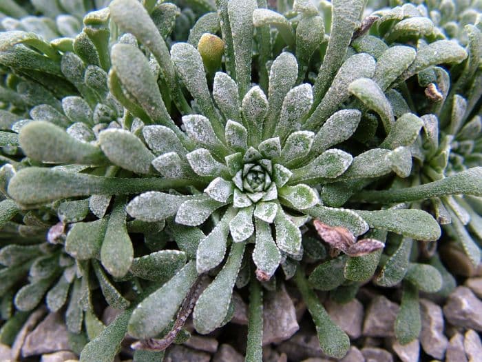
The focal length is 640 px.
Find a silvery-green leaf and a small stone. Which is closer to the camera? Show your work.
Silvery-green leaf: at (218, 294), depth: about 12.6 cm
Small stone: at (432, 329), depth: about 15.4 cm
Comparison: 12.6 < 15.4
Answer: silvery-green leaf
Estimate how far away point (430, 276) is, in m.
0.146
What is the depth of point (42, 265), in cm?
15.5
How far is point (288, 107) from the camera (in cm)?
13.4
